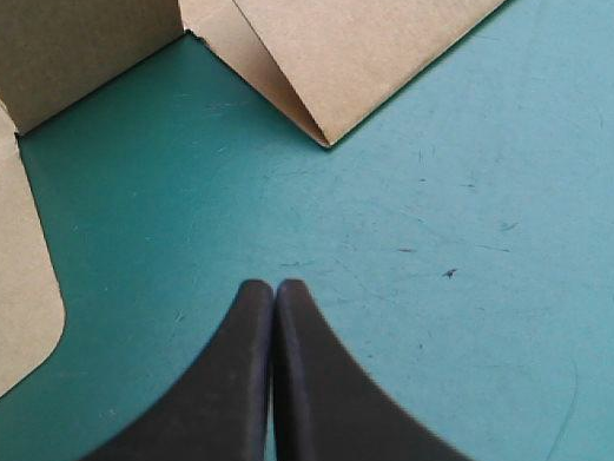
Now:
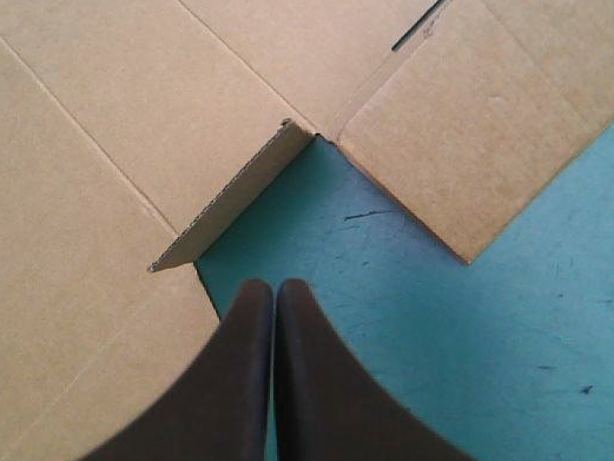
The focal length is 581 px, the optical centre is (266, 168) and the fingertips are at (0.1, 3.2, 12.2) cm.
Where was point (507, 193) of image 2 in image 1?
[371, 73]
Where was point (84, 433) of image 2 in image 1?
out of view
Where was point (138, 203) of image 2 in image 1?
out of view
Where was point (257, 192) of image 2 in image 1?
[114, 70]
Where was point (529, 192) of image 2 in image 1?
[393, 79]
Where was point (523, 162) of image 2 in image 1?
[388, 43]
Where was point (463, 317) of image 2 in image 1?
[320, 201]
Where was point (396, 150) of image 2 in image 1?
out of view
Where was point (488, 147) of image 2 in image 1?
[355, 16]
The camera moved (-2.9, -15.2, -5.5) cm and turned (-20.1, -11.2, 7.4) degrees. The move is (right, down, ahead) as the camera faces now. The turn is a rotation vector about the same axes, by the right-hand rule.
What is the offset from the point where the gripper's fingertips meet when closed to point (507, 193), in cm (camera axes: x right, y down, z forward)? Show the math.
In image 1: (371, 73)
Lens distortion: small
Without the rotation = (371, 73) rotated by (20.1, 11.2, -7.4) degrees = (488, -198)
Shift in y = -198 - 193 = -391 px
Pixels from centre = -198 - 168 = -366 px
Depth = (focal length * move down - pixels from centre * move ahead) / shift = (581 * (-15.2) - (-366) * (-5.5)) / (-391) = (-8831.2 - 2013) / (-391) = -10844.2 / (-391) = 27.7 cm
Right of the camera = (x - centre x) * depth / focal length = (507 - 266) * 27.7 / 581 = 11.5 cm
Down from the camera = (y - centre y) * depth / focal length = (193 - 168) * 27.7 / 581 = 1.2 cm
Offset = (right, down, depth) - fingertips = (11.5, 1.2, 27.7) - (0.1, 3.2, 12.2) = (11.4, -2.0, 15.5) cm
Would closing now pinch that exact spot? no
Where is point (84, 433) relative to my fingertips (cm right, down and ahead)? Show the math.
In image 1: out of view, so can't triangulate
Estimated depth ~ 33.2 cm
Right of the camera ~ -10.3 cm
Down from the camera ~ 15.0 cm
Offset = (right, down, depth) - fingertips = (-10.3, 15.0, 33.2) - (0.1, 3.2, 12.2) = (-10.4, 11.8, 21.0) cm
Would closing now pinch that exact spot? no
